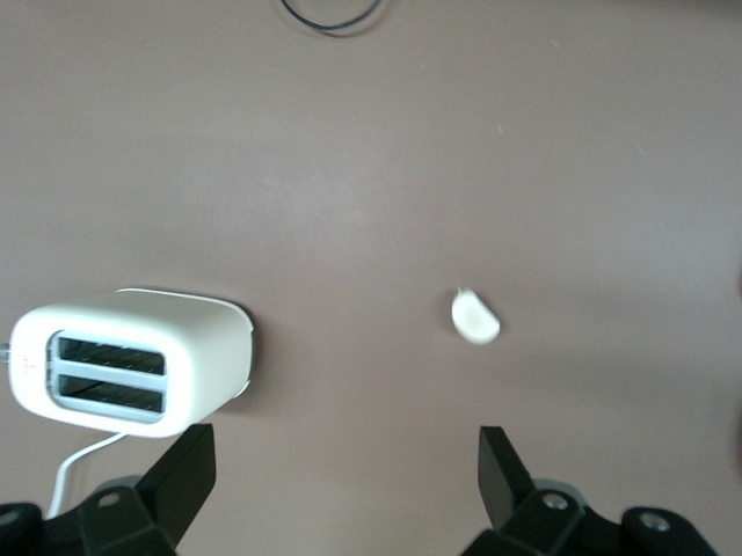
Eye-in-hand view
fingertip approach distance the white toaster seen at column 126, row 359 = 330 millimeters
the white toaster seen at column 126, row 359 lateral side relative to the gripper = left
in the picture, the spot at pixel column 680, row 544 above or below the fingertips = below
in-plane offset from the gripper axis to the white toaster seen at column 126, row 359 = 267 millimeters to the left, 53 millimeters down
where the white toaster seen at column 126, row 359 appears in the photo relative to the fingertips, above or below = above
